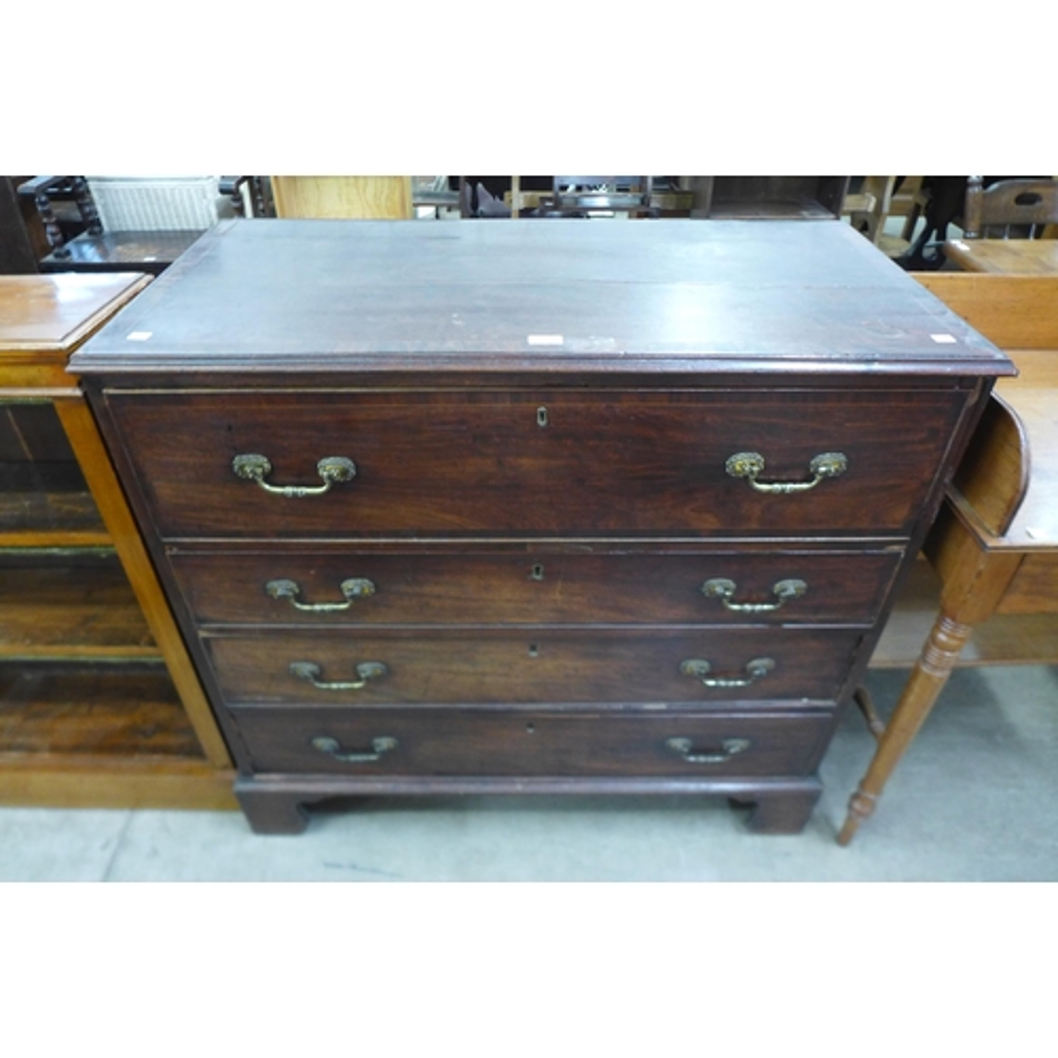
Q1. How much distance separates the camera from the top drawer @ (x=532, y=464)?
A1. Approximately 1.08 m

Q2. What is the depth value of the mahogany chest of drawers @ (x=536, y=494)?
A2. Approximately 1.10 m

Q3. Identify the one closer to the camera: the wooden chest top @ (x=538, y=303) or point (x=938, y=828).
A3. The wooden chest top @ (x=538, y=303)

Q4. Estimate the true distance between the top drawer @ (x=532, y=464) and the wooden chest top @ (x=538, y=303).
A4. Approximately 0.20 m

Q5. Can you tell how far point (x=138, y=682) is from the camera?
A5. Approximately 1.63 m

